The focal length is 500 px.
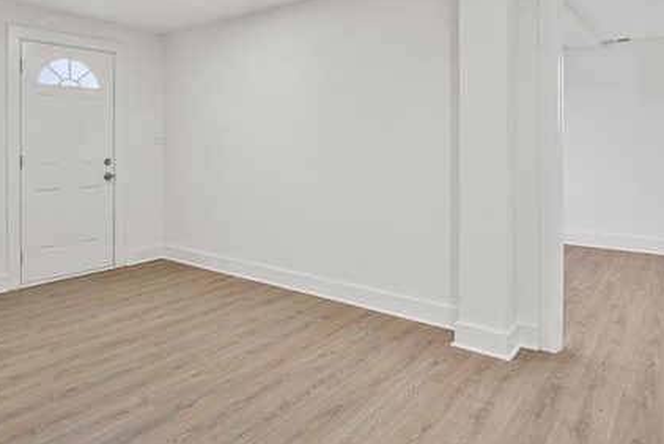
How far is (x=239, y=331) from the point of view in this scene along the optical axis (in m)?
3.36

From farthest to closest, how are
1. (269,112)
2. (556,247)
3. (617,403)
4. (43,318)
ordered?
(269,112), (43,318), (556,247), (617,403)

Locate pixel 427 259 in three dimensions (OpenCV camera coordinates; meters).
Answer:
(0.65, 0.24, 3.52)

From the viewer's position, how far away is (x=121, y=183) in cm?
499

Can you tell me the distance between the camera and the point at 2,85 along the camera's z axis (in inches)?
158

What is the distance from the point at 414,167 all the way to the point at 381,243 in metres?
0.62

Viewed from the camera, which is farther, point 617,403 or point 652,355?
point 652,355

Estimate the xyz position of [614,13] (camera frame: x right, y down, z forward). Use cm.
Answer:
(261, -193, 458)

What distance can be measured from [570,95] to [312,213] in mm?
4000

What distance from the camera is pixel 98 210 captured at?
4.85 m

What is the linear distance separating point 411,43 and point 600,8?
7.25ft

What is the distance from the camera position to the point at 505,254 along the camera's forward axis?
9.65ft

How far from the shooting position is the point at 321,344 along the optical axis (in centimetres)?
316

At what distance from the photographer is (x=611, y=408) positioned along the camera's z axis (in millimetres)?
2429

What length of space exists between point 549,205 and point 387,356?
1.28 m

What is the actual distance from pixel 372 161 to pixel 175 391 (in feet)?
6.69

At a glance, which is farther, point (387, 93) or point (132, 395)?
point (387, 93)

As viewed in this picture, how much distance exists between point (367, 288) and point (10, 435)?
2357 millimetres

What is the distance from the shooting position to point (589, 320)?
141 inches

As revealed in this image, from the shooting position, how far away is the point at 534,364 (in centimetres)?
289

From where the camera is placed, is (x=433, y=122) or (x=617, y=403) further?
(x=433, y=122)

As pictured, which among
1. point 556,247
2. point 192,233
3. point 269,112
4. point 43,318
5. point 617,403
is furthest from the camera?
point 192,233

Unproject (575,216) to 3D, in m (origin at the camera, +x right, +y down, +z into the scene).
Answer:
(2.98, -0.09, 6.30)
